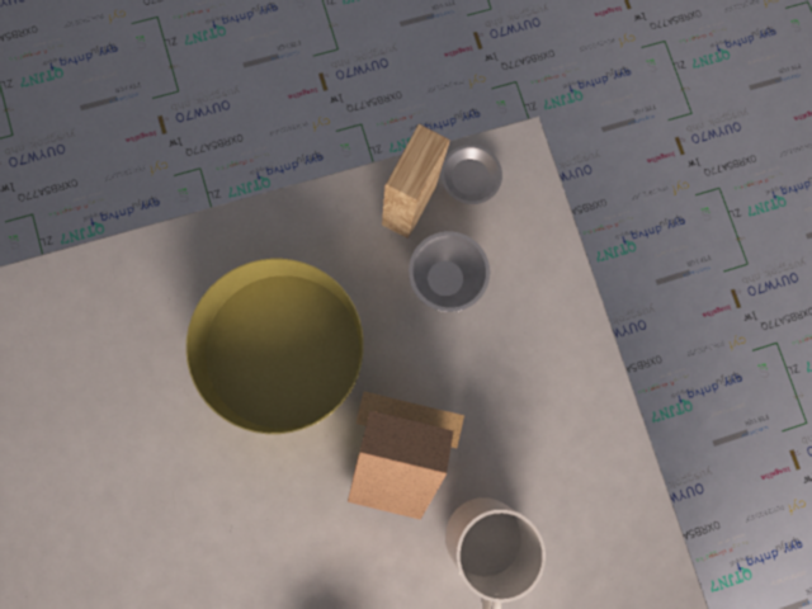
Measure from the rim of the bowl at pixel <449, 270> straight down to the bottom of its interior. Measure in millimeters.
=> 45 mm
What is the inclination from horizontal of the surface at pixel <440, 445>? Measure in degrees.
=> 24 degrees
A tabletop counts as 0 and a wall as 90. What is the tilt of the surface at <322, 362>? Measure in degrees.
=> 0 degrees
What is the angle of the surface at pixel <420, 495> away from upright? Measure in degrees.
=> 24 degrees
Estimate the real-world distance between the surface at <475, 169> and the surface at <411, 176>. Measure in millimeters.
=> 193 mm
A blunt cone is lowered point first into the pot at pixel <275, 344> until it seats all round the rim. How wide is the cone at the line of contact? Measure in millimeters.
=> 185 mm
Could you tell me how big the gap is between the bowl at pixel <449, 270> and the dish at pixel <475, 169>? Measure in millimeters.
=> 54 mm
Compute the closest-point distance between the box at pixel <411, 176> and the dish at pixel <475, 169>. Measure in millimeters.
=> 8 mm
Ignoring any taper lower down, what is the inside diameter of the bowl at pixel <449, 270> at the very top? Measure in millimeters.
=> 83 mm
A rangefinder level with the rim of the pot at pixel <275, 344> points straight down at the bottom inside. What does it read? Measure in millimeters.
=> 76 mm
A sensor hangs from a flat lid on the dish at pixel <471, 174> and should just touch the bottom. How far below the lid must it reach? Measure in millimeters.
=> 10 mm
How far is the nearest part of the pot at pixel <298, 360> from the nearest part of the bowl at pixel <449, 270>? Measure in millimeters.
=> 69 mm
